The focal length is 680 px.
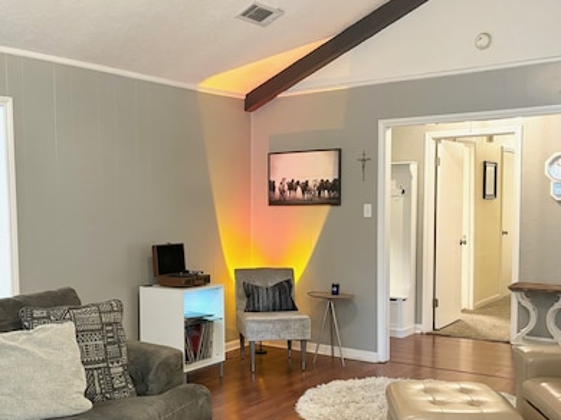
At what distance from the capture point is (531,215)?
7067mm

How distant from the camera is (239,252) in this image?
21.5 ft

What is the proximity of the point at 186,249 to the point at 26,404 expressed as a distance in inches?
121

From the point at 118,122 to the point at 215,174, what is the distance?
1.27m

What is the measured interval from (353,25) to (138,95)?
6.24 feet

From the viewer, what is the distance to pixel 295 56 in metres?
6.20

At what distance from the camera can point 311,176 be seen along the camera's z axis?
631cm

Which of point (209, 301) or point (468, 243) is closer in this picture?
point (209, 301)

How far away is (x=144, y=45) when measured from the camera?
4.89 metres

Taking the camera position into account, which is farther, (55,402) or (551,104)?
(551,104)

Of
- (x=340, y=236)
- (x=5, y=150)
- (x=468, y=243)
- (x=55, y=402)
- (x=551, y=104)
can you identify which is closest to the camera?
(x=55, y=402)

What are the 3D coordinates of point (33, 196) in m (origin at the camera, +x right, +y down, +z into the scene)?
(-1.69, -0.10, 4.50)

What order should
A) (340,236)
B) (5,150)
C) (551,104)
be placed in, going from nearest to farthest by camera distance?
1. (5,150)
2. (551,104)
3. (340,236)

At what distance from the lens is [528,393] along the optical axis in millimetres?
3628

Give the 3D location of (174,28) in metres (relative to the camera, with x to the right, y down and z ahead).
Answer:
(-0.75, -1.28, 4.78)

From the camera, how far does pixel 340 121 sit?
6.17 m

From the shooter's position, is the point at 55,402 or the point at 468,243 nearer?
the point at 55,402

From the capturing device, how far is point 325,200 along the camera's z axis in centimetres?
624

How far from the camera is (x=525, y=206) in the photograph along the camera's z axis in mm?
7095

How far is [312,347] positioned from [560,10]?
11.3 ft

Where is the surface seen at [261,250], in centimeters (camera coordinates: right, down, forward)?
(-20, 41, 666)

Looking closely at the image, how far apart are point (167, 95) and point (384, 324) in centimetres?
273

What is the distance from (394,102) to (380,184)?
0.70m
